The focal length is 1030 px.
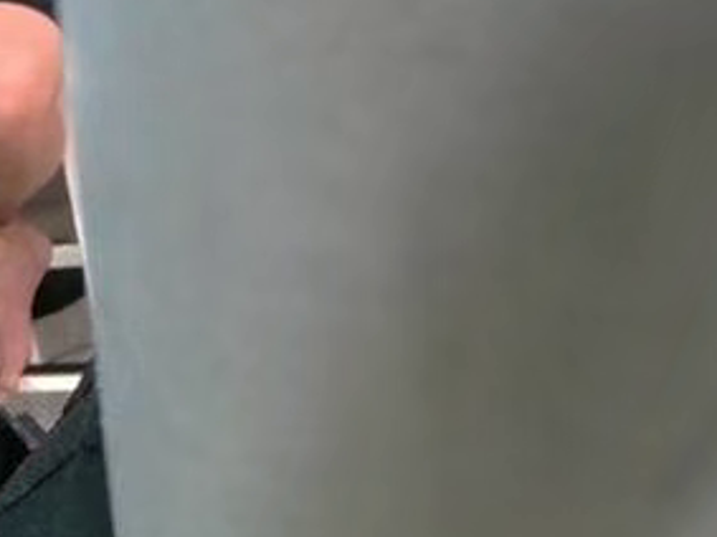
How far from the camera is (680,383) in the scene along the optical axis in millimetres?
53

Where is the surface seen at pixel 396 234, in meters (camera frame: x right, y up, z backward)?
(0.002, 0.002, -0.051)

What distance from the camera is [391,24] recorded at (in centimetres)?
4.7

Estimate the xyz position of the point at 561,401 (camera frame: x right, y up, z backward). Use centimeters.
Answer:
(1.0, -0.7, -5.3)

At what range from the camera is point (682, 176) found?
0.160 ft

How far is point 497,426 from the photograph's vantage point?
2.12 inches

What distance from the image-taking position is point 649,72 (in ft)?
0.153

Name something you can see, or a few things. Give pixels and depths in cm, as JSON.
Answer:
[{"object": "leg", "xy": [510, 170], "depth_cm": 4.9}]

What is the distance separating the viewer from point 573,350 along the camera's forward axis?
5.2 cm

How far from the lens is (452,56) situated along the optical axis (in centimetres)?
4.7

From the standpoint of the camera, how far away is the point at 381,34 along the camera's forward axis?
48mm

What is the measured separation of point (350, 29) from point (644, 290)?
0.75 inches

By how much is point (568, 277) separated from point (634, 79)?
0.40 inches
